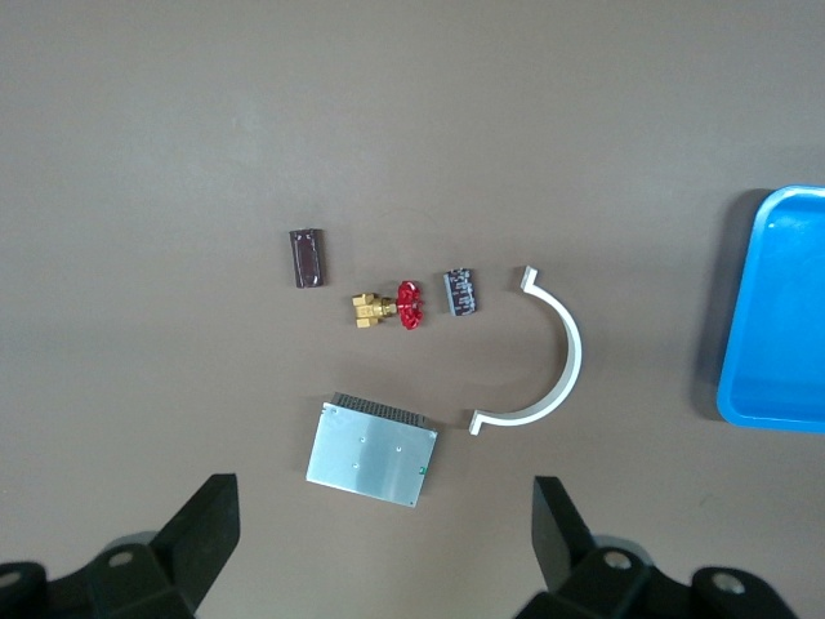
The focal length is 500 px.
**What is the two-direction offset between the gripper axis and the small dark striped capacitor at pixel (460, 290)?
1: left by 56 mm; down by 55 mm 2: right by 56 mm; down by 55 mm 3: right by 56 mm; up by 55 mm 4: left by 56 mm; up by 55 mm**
3: right by 56 mm; up by 55 mm

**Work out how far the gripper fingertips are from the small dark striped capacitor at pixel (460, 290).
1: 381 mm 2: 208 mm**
1: 381 mm

